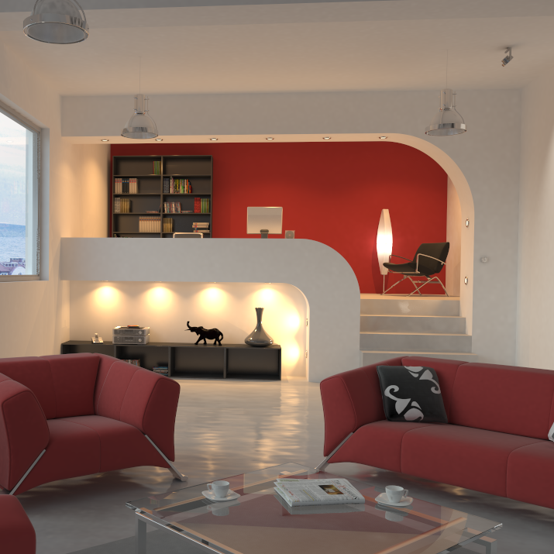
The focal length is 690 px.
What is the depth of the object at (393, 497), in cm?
308.7
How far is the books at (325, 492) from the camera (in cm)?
319.0
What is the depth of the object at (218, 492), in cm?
313.3
